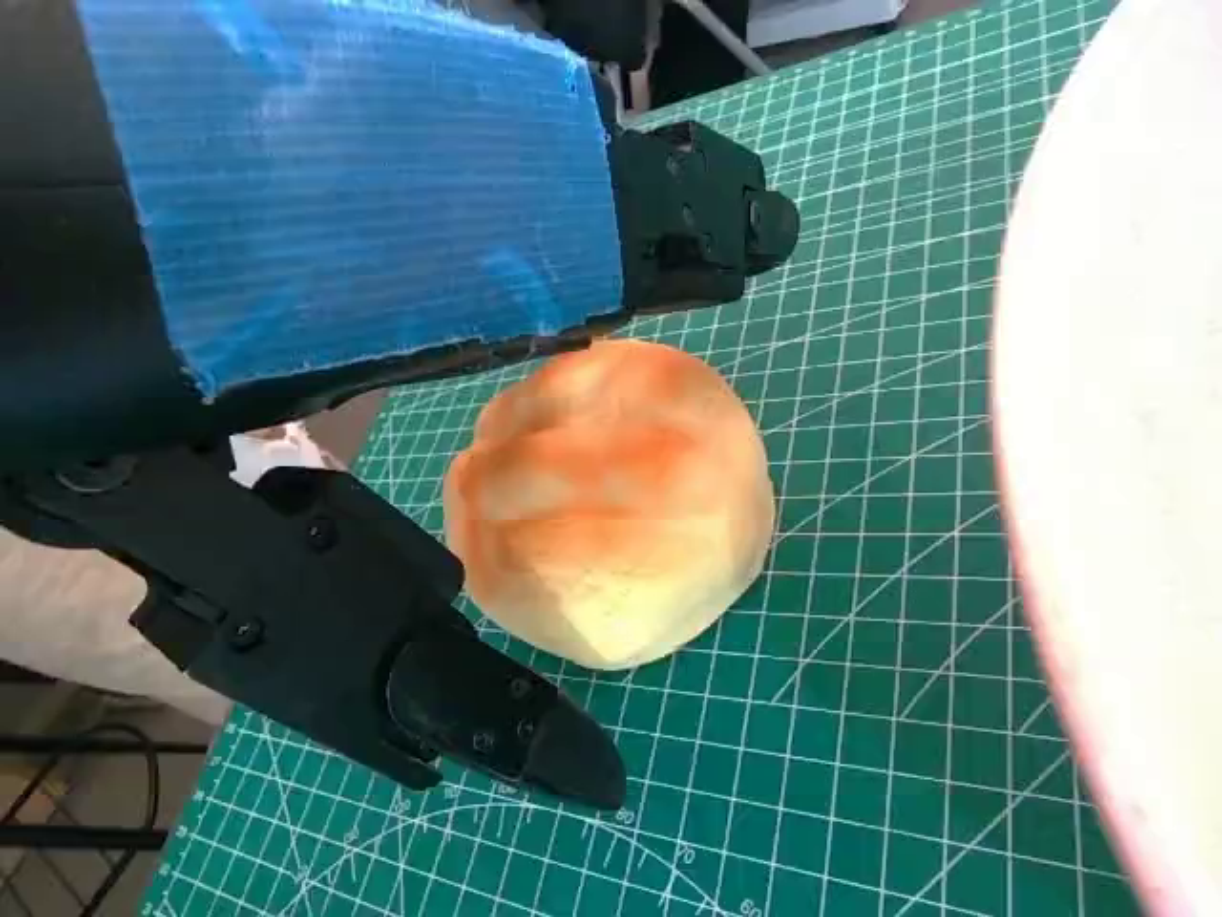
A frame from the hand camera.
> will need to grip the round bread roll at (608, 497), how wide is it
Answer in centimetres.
About 7.1 cm.
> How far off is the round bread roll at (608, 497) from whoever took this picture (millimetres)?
The camera is 146 mm from the round bread roll at (608, 497).
